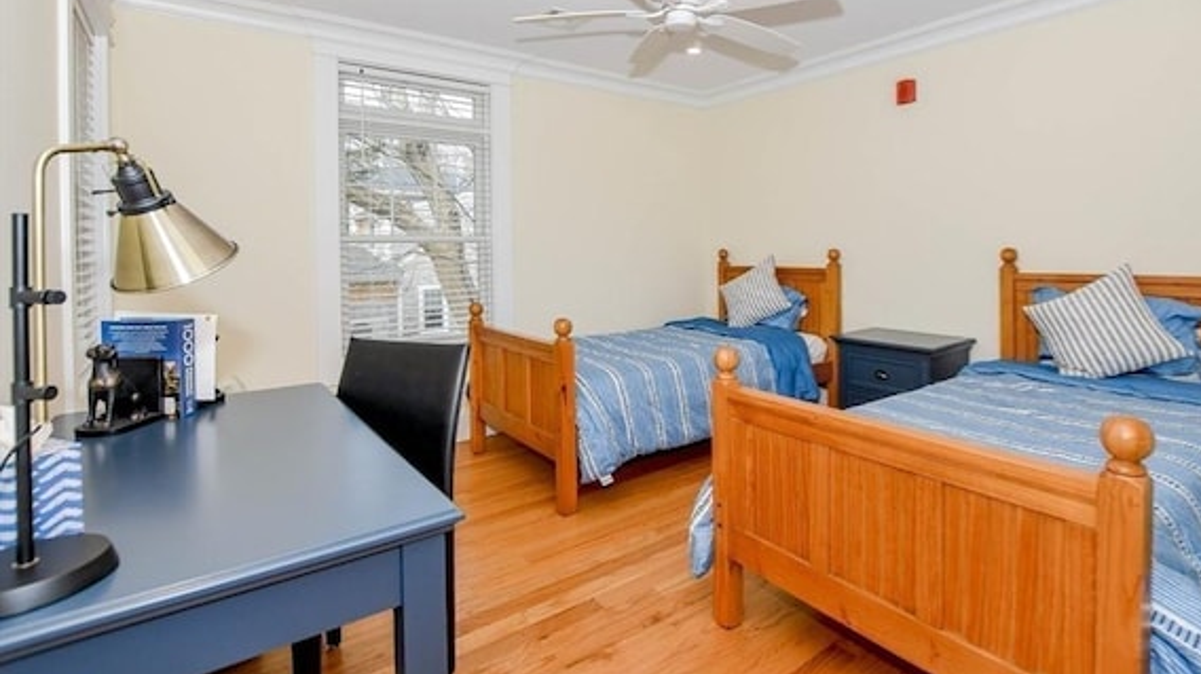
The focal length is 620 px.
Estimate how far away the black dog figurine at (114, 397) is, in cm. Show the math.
Edges: (102, 344), (102, 437)
Actual size ≈ 22.3 cm
Size in pixels = 437 - 344 = 93 px
Distance from the camera = focal length · actual size / size in pixels = 620 · 22.3 / 93 = 148.7 cm
